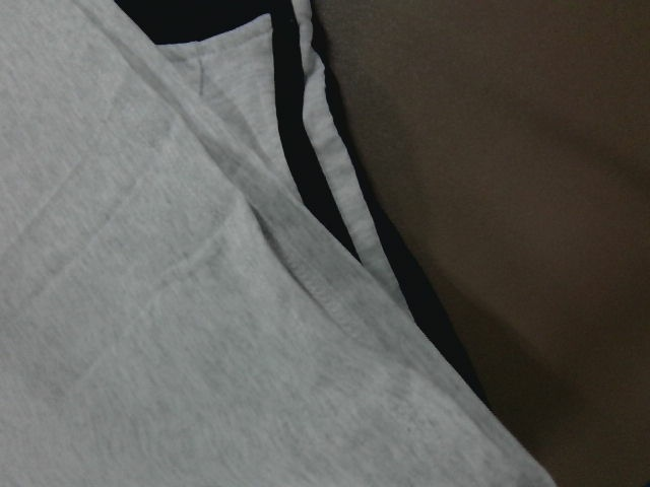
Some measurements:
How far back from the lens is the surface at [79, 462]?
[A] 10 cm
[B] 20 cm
B
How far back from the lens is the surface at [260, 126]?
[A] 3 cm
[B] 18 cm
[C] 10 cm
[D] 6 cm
B
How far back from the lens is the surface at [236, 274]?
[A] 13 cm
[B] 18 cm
B
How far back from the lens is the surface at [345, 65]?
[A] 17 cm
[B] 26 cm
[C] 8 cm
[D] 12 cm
A
